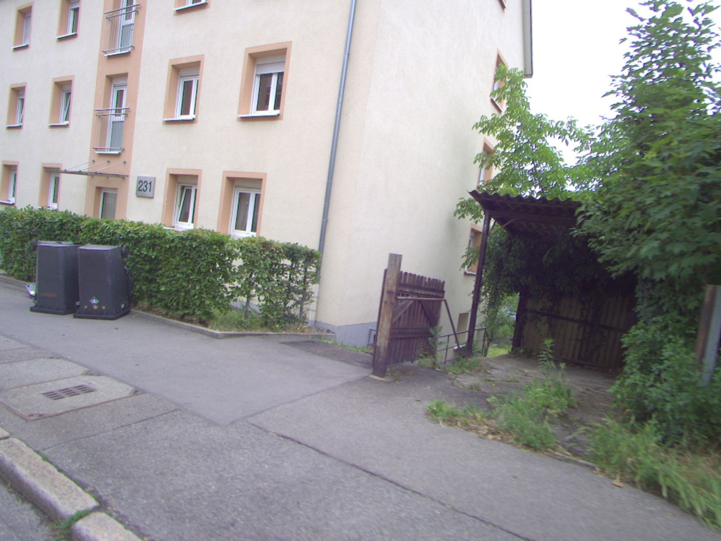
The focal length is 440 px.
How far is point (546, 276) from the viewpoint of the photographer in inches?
374

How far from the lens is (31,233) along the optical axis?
352 inches

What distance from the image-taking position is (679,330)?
424cm

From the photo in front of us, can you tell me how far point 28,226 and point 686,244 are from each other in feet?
35.1

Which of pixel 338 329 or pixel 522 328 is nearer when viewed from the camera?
pixel 338 329

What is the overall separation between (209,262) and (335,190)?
310cm

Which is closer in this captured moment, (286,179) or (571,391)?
(571,391)

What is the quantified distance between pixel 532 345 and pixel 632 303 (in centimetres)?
234

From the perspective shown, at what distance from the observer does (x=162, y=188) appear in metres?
11.4

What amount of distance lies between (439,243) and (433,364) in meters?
6.11

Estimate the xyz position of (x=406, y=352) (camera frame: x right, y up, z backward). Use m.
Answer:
(0.62, -1.05, -5.89)

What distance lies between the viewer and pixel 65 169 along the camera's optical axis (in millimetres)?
14125

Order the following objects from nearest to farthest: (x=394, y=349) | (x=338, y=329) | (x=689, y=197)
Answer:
(x=689, y=197) → (x=394, y=349) → (x=338, y=329)

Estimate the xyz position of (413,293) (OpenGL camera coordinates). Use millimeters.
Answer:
(697, -289, -5798)

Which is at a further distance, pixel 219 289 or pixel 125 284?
pixel 125 284

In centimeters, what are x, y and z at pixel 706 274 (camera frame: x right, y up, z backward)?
(312, -3, -391)

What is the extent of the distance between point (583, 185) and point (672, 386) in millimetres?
2247

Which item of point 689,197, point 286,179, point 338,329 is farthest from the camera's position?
point 286,179

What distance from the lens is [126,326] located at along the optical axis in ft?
20.8

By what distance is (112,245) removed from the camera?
7.47m

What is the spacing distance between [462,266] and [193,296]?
296 inches

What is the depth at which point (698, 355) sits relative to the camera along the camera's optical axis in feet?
11.3

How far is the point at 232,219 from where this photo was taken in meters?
10.4
